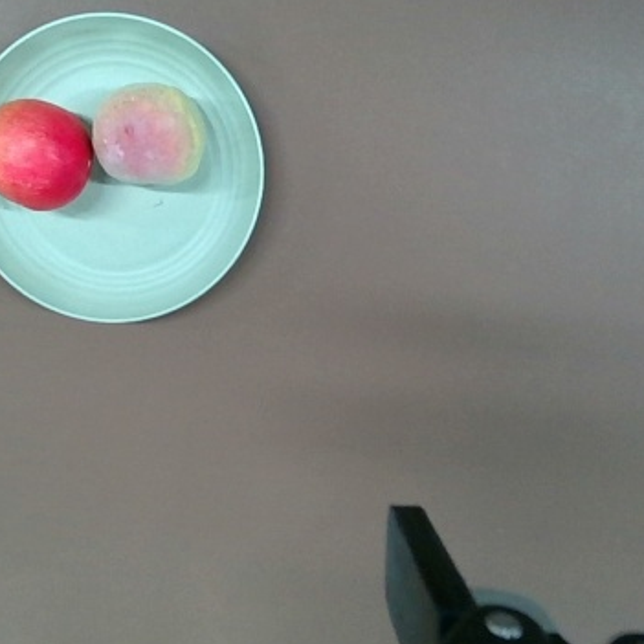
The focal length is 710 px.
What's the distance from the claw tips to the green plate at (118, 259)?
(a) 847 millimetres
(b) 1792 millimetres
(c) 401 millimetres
c
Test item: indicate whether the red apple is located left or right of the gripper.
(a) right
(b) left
b
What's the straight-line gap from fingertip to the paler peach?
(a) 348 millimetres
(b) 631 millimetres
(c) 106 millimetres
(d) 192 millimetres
a
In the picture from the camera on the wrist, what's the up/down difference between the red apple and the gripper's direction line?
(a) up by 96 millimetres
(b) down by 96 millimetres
a
